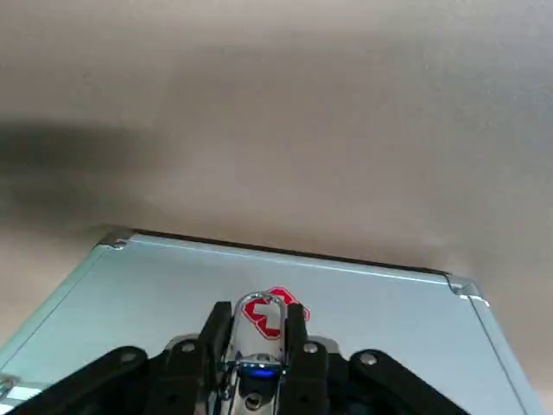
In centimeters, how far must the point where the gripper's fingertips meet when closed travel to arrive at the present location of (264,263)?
5.8

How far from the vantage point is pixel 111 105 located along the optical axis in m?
0.20

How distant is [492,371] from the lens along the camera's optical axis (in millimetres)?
150

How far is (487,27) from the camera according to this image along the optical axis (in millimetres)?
154

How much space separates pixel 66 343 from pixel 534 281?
10.56 inches

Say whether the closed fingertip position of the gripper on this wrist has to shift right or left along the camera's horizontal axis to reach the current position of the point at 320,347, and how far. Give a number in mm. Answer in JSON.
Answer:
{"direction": "right", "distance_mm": 22}

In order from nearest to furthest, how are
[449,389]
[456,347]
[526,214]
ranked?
1. [449,389]
2. [456,347]
3. [526,214]

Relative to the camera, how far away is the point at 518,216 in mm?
194

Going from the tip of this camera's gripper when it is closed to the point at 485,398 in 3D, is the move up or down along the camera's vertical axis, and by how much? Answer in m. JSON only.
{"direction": "down", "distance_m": 0.026}

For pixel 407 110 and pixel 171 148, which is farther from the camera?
pixel 171 148

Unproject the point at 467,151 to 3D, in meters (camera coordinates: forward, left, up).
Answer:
(0.181, -0.104, 0.033)

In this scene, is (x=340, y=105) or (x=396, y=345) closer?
(x=396, y=345)

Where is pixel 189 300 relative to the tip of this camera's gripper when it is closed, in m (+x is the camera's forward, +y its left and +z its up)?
(0.023, 0.039, 0.003)

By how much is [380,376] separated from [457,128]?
0.14 meters

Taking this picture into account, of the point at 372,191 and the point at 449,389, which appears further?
the point at 372,191

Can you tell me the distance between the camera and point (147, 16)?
173mm

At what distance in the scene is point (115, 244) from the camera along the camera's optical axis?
0.22 m

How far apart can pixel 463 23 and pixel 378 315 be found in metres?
0.15

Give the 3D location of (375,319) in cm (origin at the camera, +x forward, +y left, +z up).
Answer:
(17.4, -5.1, -5.6)

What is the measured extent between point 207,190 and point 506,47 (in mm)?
176

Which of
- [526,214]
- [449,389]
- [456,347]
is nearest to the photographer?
[449,389]

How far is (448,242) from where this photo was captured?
20.9 cm

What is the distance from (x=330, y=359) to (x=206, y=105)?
0.482ft

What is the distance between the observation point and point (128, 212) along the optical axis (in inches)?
9.19

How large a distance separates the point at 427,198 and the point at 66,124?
0.23 m

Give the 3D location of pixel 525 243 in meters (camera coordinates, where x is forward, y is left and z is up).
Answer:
(0.202, -0.150, -0.019)

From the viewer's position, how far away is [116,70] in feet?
0.62
